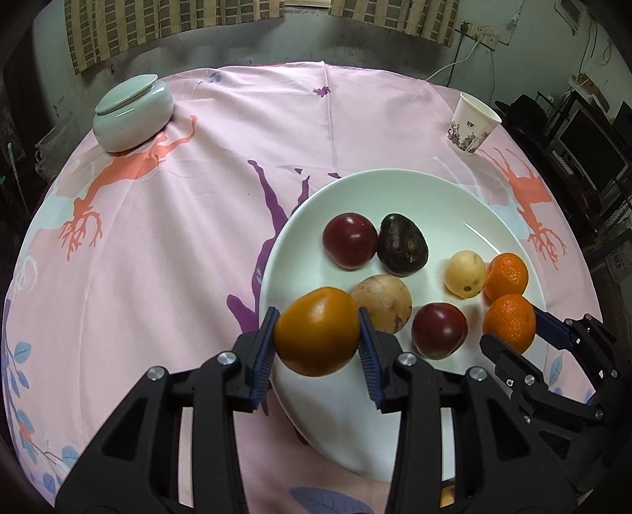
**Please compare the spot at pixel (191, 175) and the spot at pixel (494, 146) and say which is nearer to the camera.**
The spot at pixel (191, 175) is the nearer one.

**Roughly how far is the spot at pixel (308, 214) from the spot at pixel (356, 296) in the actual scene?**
Close to 0.067 meters.

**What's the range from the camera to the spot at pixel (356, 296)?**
The spot at pixel (356, 296) sits about 0.149 meters away.

